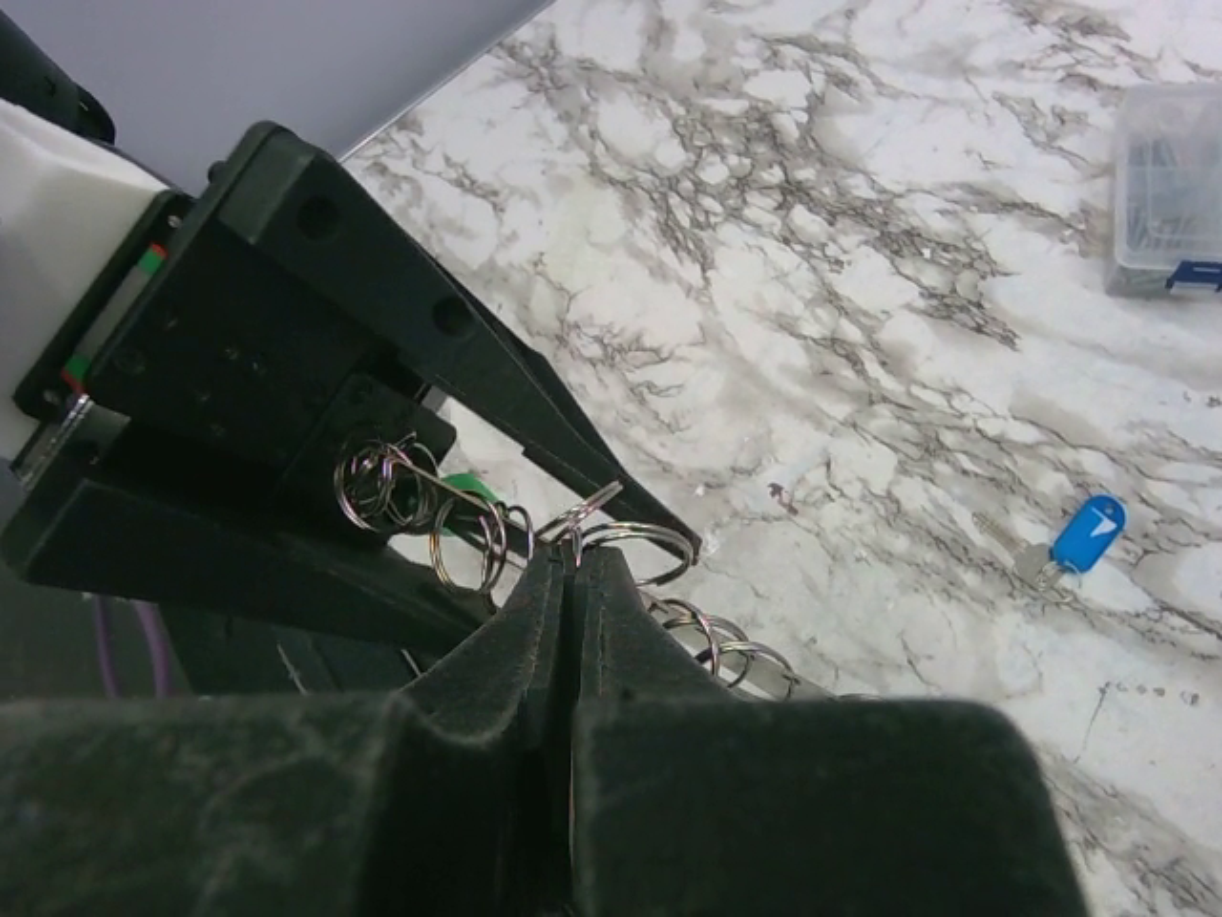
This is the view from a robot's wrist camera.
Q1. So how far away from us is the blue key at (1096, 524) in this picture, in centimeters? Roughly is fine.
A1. 39 cm

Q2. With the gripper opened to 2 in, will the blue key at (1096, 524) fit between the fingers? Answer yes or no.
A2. Yes

